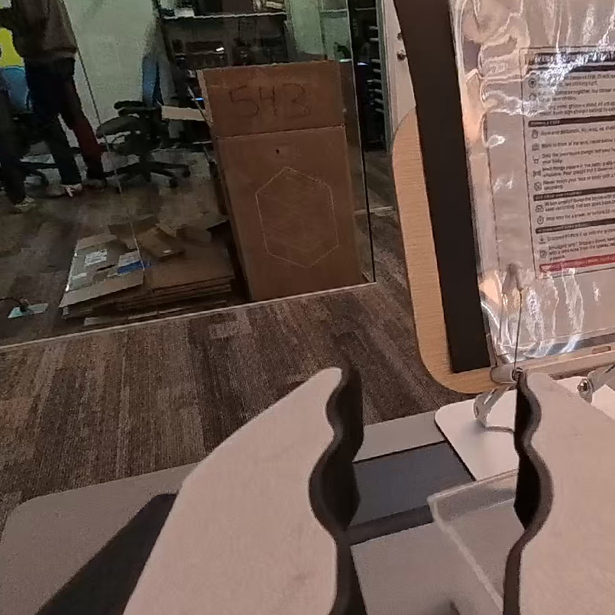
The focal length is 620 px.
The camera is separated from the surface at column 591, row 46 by 50.6 centimeters.
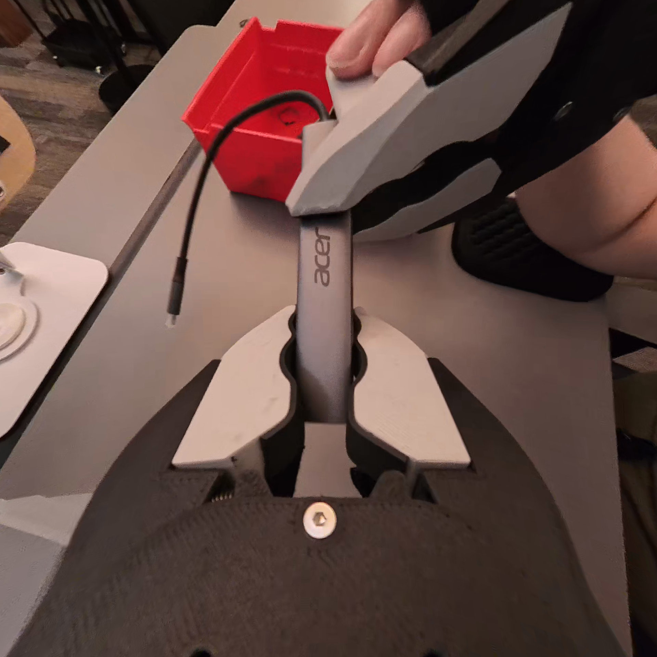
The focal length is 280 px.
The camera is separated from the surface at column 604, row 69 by 9.1 centimeters.
